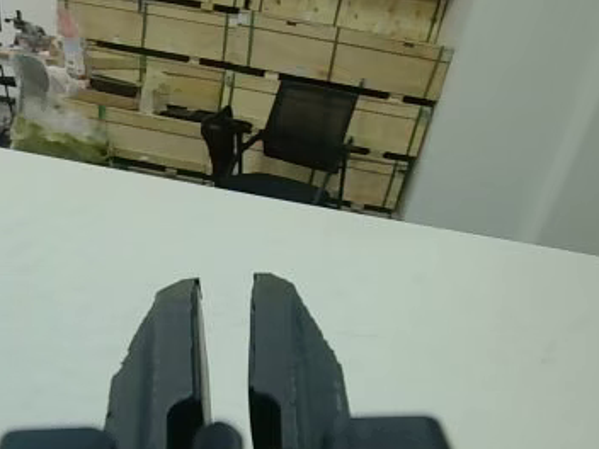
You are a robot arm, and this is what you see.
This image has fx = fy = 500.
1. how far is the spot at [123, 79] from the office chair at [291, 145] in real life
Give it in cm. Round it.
107cm
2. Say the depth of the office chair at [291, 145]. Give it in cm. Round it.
267cm
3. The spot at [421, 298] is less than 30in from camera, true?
yes
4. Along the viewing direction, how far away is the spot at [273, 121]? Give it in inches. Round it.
106in
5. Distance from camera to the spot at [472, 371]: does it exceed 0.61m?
no
